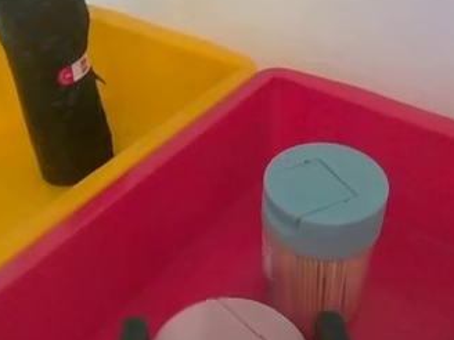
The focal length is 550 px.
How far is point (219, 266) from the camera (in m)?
0.297
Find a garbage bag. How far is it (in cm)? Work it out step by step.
Location: (36, 31)
Endpoints: (1, 44), (89, 16)
Size in pixels = √((89 - 1)² + (44 - 16)²) = 92 px
Real size ≈ 4.8 cm
Depth = focal length · real size / size in pixels = 550 · 4.8 / 92 = 28.7 cm
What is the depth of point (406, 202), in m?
0.294
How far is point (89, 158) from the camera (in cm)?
33.5
